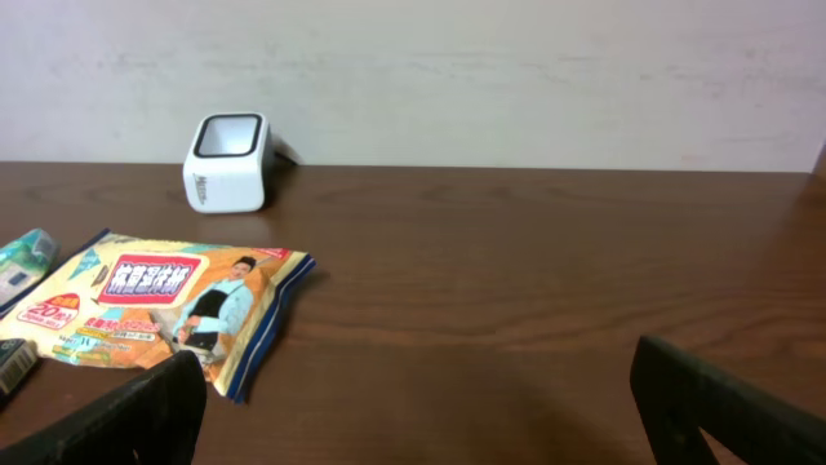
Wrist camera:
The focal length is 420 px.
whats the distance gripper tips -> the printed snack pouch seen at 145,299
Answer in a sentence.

Measured from the fingertips, the printed snack pouch seen at 145,299 is 29 cm away.

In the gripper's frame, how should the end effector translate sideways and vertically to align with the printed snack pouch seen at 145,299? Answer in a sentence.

The in-plane displacement from the gripper axis to the printed snack pouch seen at 145,299 amounts to 20 cm to the left and 10 cm down.

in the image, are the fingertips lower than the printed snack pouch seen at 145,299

Yes.

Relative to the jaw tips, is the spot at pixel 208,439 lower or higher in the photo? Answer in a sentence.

In the photo, the spot at pixel 208,439 appears lower than the jaw tips.

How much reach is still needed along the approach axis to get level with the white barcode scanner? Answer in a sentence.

In the gripper's forward direction, the gap from the tips to the white barcode scanner measures 39 cm.

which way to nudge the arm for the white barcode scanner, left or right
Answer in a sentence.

The white barcode scanner is positioned to the gripper's left.

